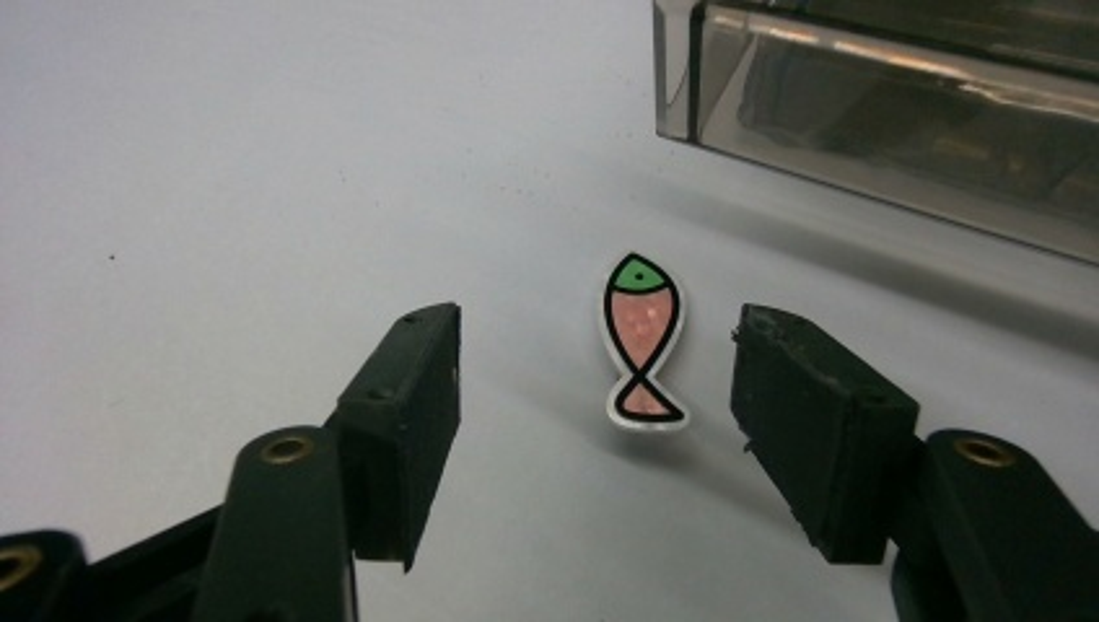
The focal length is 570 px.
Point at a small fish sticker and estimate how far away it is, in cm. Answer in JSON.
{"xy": [644, 299], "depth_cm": 15.9}
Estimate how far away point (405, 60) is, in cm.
22.1
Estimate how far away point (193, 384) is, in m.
0.18
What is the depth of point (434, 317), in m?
0.09
